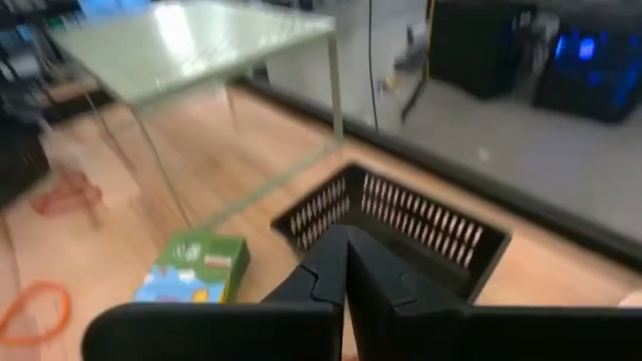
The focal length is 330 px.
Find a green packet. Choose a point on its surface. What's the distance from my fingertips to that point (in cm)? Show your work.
Where the fingertips would meet: at (349, 238), depth ≈ 10.9 cm
Green packet: at (195, 275), depth ≈ 26.6 cm
Ahead = object depth - fingertip depth = 26.6 - 10.9 = 15.7 cm
Right of the fingertips ≈ -11.2 cm
Down from the fingertips ≈ 5.7 cm
Distance = sqrt(ahead^2 + right^2 + down^2) = sqrt(15.7^2 + (-11.2)^2 + 5.7^2) = 20.1 cm
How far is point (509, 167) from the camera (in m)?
1.663
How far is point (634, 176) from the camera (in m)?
1.546
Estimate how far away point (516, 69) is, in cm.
222.4
